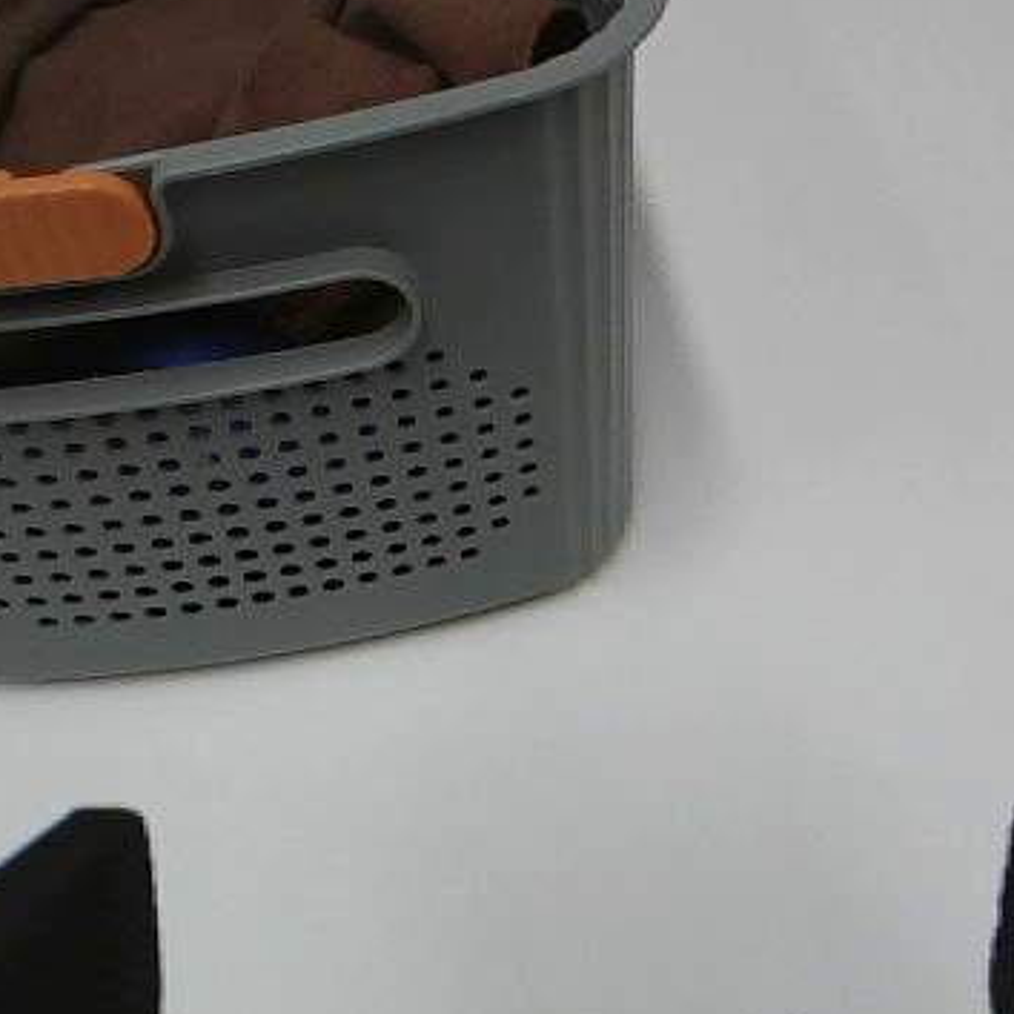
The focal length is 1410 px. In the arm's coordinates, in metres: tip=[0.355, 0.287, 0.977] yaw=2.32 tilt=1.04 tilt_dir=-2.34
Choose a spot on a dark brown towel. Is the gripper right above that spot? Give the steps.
Dark brown towel: pixel (236, 52)
Where the gripper would land: below the image
Error right in the image ~ -0.107 m
Error up in the image ~ 0.325 m
Image right, in the arm's axes = (cos(yaw), sin(yaw)) = (cos(2.32), sin(2.32)) = (-0.681, 0.732)
Image up, in the arm's axes = (-sin(yaw), cos(yaw)) = (-0.732, -0.681)
Move = error right * image right + error up * image up = -0.107 * (-0.681, 0.732) + 0.325 * (-0.732, -0.681) = (-0.165, -0.300) m
Goal = tip + move = (0.355, 0.287) + (-0.165, -0.300) = (0.190, -0.013) m
Distance to move = sqrt((-0.165)**2 + (-0.300)**2) = 0.342 m
Lined up (within 0.02 m)? 0.342 >= 0.02, so no
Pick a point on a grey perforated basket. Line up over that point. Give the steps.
Grey perforated basket: pixel (264, 482)
Where the gripper would land: below the image
Error right in the image ~ -0.090 m
Error up in the image ~ 0.193 m
Image right, in the arm's axes = (cos(yaw), sin(yaw)) = (cos(2.32), sin(2.32)) = (-0.681, 0.732)
Image up, in the arm's axes = (-sin(yaw), cos(yaw)) = (-0.732, -0.681)
Move = error right * image right + error up * image up = -0.090 * (-0.681, 0.732) + 0.193 * (-0.732, -0.681) = (-0.080, -0.197) m
Goal = tip + move = (0.355, 0.287) + (-0.080, -0.197) = (0.275, 0.090) m
Distance to move = sqrt((-0.080)**2 + (-0.197)**2) = 0.213 m
Lined up to begin with (within 0.02 m)? 0.213 >= 0.02, so no
